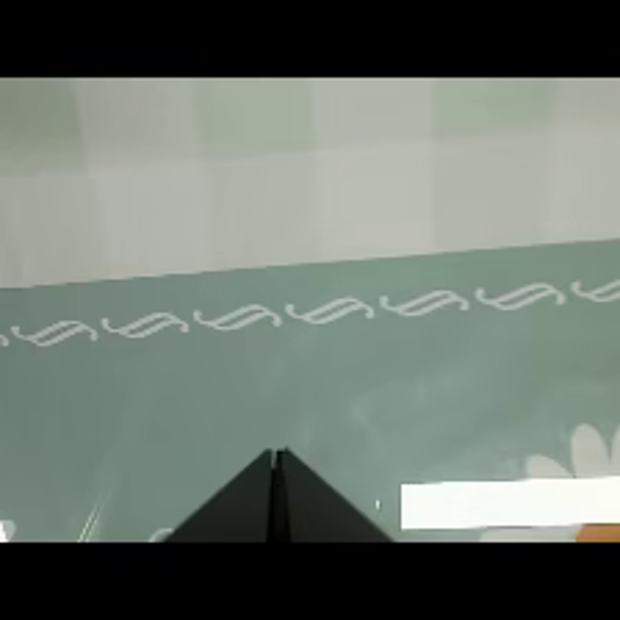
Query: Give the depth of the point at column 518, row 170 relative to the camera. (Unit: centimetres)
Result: 23.5 centimetres
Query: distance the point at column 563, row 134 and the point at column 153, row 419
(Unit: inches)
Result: 7.7 inches
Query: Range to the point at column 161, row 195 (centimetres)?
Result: 23.9 centimetres
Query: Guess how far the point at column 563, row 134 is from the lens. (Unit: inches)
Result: 9.1 inches
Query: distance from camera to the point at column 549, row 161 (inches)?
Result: 9.2 inches
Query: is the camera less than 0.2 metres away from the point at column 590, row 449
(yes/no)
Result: no
